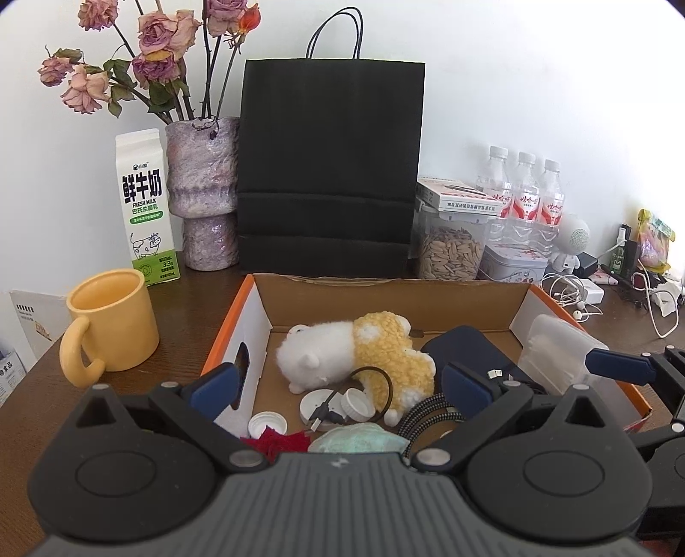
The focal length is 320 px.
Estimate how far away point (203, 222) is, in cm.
45.5
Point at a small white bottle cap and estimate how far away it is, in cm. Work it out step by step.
Position in the image: (358, 407)
Edges: (346, 413), (368, 397)
Span in the image = √((368 - 346)² + (413 - 397)²) = 27 px
True span ≈ 2.1 cm
Distance from the camera = focal length · true span / span in the image = 320 · 2.1 / 27 = 24.9 cm
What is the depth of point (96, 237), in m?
0.573
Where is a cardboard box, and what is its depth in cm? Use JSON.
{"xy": [269, 304], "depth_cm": 33.7}
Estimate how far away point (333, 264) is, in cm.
47.5
